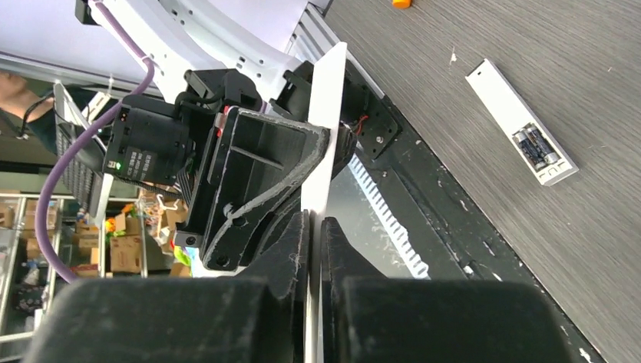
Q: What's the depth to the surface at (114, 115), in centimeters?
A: Roughly 25.1 centimeters
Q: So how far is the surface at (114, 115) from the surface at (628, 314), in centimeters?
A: Roughly 44.5 centimeters
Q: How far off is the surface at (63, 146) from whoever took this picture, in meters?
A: Roughly 0.700 meters
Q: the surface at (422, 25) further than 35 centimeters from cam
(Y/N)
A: Y
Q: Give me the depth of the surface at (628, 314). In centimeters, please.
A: Roughly 27.4 centimeters
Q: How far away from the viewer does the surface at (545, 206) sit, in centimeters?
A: Roughly 32.8 centimeters
